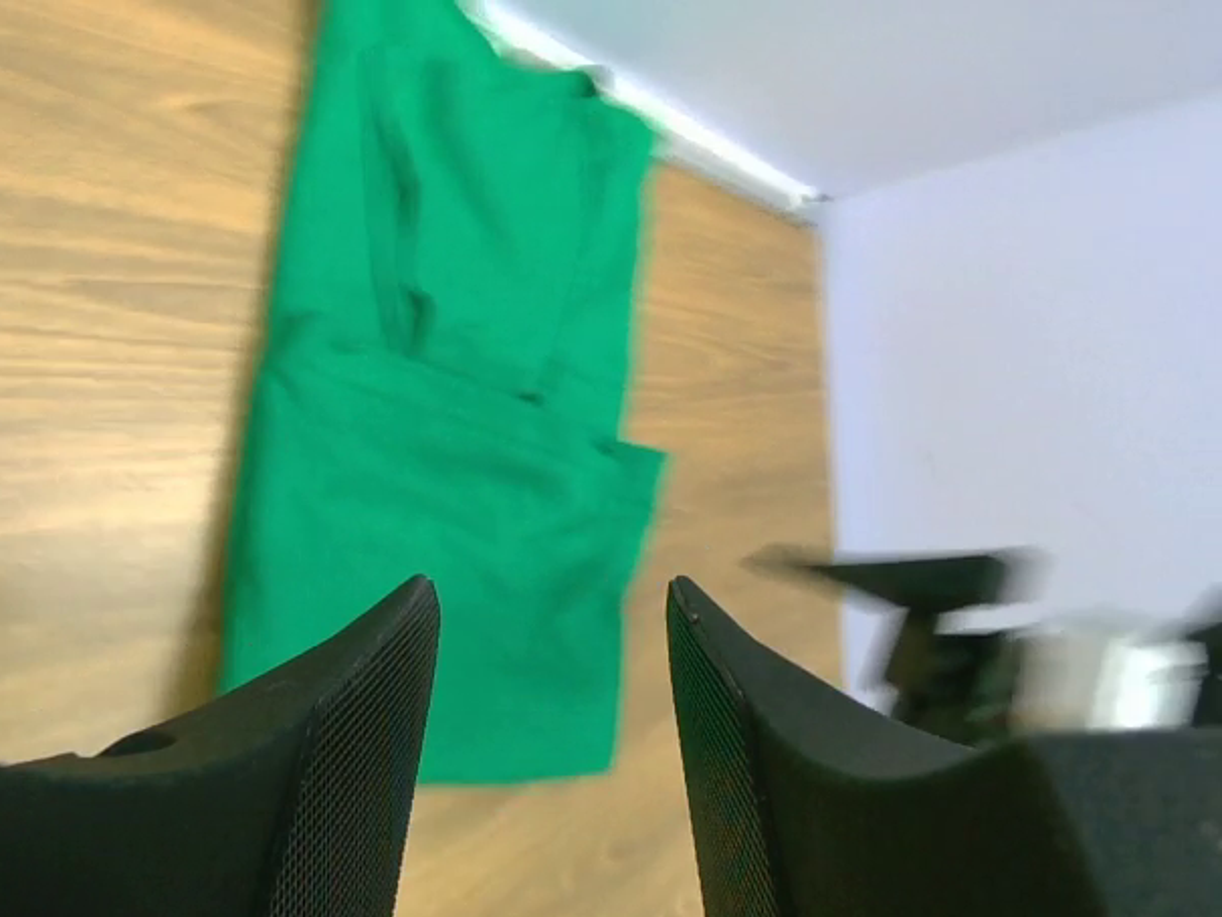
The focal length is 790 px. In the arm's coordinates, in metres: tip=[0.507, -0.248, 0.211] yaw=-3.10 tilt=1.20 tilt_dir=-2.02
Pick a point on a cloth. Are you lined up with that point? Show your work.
Cloth: pixel (435, 435)
Spot straight below the gripper: (130, 575)
Gap right in the image ≈ 0.130 m
Gap up in the image ≈ 0.064 m
Image right, in the arm's axes = (cos(yaw), sin(yaw)) = (cos(-3.10), sin(-3.10)) = (-0.999, -0.042)
Image up, in the arm's axes = (-sin(yaw), cos(yaw)) = (0.042, -0.999)
Move = gap right × image right + gap up × image up = 0.130 × (-0.999, -0.042) + 0.064 × (0.042, -0.999) = (-0.127, -0.069) m
Target = tip + move = (0.507, -0.248) + (-0.127, -0.069) = (0.380, -0.317) m
Length of the move = √((-0.127)² + (-0.069)²) = 0.145 m
Lined up (within 0.02 m)? 0.145 ≥ 0.02, so no
